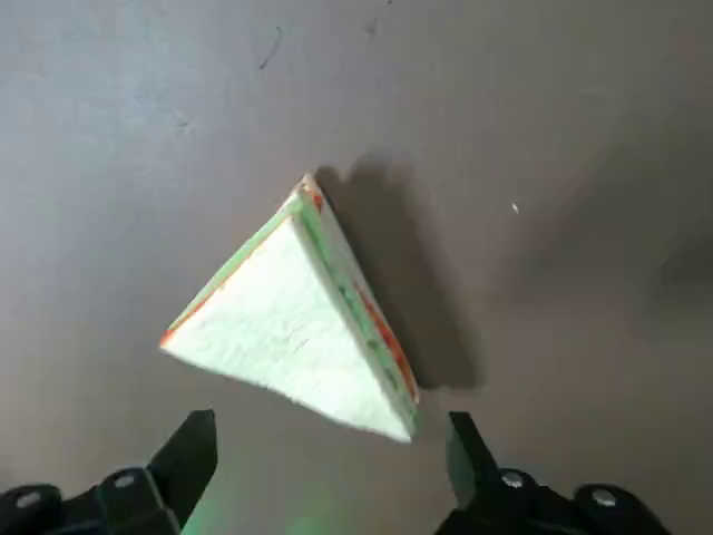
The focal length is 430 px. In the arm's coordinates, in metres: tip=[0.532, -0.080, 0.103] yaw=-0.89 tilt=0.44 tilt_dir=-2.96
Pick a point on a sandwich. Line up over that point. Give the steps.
Sandwich: pixel (302, 323)
Where the gripper would land: (373, 310)
Offset right in the picture ≈ -0.031 m
Offset up in the picture ≈ 0.000 m
Picture right, in the arm's axes = (cos(yaw), sin(yaw)) = (cos(-0.89), sin(-0.89)) = (0.629, -0.777)
Picture up, in the arm's axes = (-sin(yaw), cos(yaw)) = (0.777, 0.629)
Move = offset right × picture right + offset up × picture up = -0.031 × (0.629, -0.777) + 0.000 × (0.777, 0.629) = (-0.019, 0.024) m
Target = tip + move = (0.532, -0.080) + (-0.019, 0.024) = (0.513, -0.056) m
Distance to move = √((-0.019)² + 0.024²) = 0.031 m
Lined up to begin with (within 0.02 m)? 0.031 ≥ 0.02, so no
